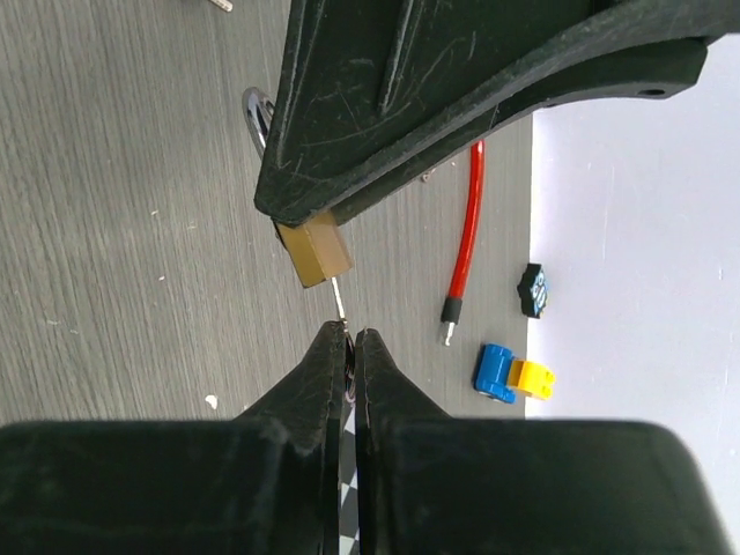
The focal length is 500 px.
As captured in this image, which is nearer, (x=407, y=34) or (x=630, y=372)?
(x=407, y=34)

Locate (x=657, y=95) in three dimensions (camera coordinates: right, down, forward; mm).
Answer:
(86, -54, 150)

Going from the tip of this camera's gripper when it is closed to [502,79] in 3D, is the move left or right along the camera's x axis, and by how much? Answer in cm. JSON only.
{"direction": "right", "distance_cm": 3.3}

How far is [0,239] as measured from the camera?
0.204 m

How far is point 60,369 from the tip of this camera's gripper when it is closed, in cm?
16.1

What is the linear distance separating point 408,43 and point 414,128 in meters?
0.018

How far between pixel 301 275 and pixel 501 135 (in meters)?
0.492

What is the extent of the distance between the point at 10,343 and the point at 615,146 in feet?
2.107

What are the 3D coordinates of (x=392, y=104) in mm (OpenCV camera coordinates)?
(5, -38, 111)

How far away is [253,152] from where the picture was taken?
301 mm

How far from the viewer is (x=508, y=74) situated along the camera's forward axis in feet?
0.334

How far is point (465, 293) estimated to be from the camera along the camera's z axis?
0.546 metres

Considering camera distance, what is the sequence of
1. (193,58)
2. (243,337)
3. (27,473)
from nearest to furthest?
(27,473) < (193,58) < (243,337)

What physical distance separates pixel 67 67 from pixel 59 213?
6.4 cm

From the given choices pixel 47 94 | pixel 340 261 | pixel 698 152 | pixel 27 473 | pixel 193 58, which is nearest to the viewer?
pixel 27 473

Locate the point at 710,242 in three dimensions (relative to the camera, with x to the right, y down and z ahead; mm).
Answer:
(393, -41, 580)

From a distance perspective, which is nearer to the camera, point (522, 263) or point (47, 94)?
point (47, 94)

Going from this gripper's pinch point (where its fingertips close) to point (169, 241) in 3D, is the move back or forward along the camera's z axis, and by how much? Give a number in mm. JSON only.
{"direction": "forward", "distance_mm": 115}

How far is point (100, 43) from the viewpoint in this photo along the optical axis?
0.739 feet

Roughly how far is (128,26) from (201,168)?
0.075 meters

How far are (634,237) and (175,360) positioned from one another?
0.573m

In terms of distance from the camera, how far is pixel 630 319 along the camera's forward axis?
2.143 ft

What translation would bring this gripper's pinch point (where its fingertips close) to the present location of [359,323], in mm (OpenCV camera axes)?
(-3, 19, 253)

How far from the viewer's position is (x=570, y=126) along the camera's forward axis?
646mm

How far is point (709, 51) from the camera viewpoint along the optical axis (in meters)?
0.542

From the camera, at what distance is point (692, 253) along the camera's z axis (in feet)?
1.951

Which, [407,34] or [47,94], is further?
[47,94]
